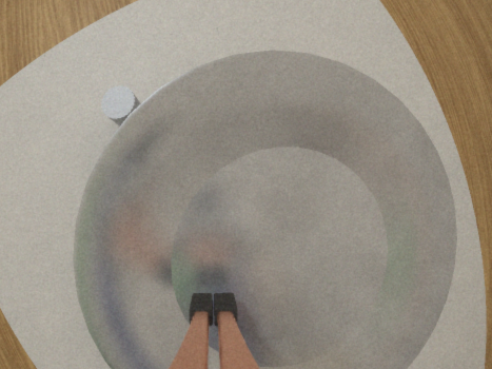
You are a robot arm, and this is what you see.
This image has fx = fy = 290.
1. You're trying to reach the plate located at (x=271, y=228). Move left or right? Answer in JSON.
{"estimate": "right"}
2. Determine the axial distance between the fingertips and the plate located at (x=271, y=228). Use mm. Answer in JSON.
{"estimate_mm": 17}
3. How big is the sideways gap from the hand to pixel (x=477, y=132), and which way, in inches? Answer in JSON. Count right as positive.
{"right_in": 8.7}
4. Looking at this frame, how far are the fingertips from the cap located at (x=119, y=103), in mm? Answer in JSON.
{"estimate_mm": 109}
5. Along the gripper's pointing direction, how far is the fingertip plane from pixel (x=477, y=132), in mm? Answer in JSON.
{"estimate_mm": 24}
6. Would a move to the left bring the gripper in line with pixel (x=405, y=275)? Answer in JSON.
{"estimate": false}
